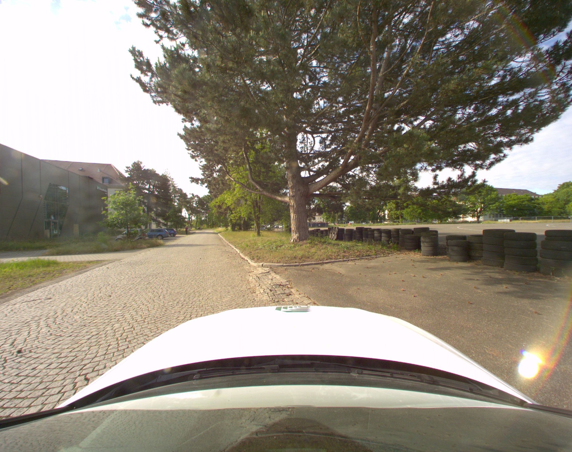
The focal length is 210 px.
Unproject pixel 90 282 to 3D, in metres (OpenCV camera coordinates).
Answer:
(-5.65, 1.62, 6.05)

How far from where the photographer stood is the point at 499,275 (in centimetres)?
554

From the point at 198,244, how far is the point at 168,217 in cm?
3638

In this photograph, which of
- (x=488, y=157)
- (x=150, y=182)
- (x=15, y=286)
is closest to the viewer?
(x=15, y=286)

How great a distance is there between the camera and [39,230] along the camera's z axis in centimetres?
2593

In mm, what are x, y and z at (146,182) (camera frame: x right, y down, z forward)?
(-33908, -9813, 50612)

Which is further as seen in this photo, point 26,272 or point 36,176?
point 36,176

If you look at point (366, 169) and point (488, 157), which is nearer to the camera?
point (366, 169)

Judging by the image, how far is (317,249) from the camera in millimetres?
9561

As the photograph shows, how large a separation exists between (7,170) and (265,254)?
31.5m

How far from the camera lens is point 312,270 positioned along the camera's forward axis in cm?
653

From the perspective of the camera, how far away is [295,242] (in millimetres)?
11243

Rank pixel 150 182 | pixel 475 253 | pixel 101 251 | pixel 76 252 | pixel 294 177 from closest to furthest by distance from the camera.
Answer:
pixel 475 253, pixel 294 177, pixel 76 252, pixel 101 251, pixel 150 182

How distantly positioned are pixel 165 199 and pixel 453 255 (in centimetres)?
6100

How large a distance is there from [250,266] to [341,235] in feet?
37.9

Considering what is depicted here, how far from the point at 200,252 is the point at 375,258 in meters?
9.85

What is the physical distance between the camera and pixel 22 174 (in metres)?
23.8

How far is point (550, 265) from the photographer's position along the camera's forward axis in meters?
5.58

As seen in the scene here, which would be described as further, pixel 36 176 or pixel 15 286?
pixel 36 176

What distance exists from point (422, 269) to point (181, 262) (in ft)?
30.0

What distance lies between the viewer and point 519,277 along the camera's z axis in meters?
5.34

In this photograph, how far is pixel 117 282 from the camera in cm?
602

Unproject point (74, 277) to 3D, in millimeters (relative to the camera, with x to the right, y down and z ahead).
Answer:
(-6833, 1657, 6796)
